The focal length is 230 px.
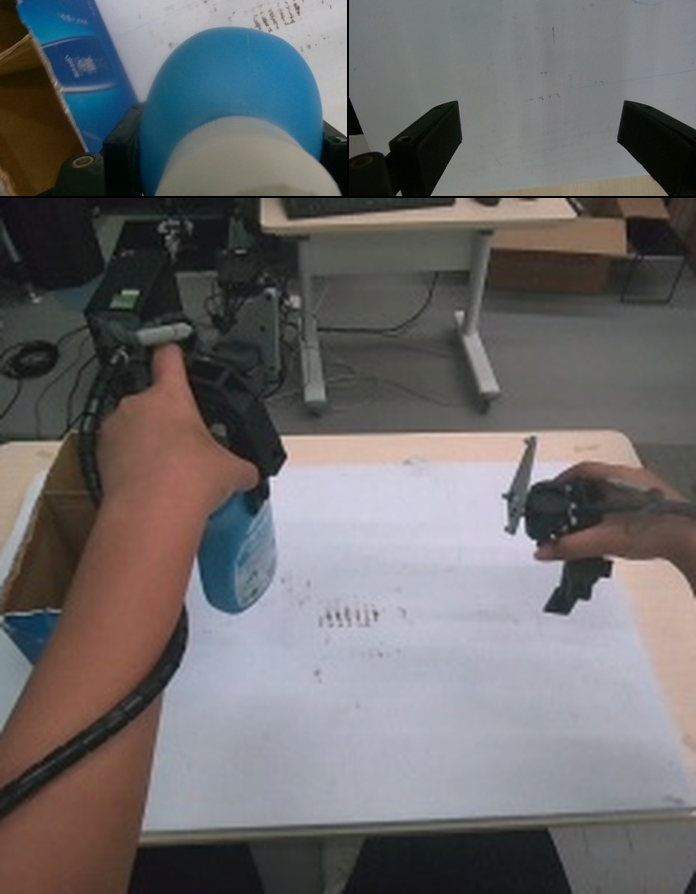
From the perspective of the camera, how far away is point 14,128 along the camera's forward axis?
0.255 meters

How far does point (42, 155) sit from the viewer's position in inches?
10.82

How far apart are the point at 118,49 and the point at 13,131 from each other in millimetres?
165

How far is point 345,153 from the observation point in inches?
3.29

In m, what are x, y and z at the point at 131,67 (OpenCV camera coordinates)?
(-0.062, -0.044, 0.348)

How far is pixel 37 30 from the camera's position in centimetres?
19.1

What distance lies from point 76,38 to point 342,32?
338 mm

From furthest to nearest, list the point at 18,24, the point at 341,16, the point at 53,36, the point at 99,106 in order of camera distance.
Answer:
the point at 18,24 > the point at 341,16 > the point at 99,106 > the point at 53,36

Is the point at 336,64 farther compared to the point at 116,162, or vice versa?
the point at 336,64

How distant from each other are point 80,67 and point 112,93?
56 millimetres

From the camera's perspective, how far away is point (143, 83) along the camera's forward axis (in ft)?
1.152

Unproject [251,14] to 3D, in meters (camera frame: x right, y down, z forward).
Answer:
(0.108, -0.115, 0.308)

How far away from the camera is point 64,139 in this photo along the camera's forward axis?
31.8cm

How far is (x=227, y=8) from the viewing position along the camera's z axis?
311 millimetres

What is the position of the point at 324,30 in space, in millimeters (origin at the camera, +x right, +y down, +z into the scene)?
(209, -93, 299)

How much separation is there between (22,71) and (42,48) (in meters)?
0.124

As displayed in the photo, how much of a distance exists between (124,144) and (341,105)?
35.3 centimetres

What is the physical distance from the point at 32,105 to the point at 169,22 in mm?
204

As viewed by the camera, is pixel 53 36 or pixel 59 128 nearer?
pixel 53 36

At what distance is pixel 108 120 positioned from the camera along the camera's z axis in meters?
0.249

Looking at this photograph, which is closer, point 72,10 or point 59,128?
point 72,10

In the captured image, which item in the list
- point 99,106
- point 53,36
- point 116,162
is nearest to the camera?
point 116,162

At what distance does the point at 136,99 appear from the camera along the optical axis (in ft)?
1.153
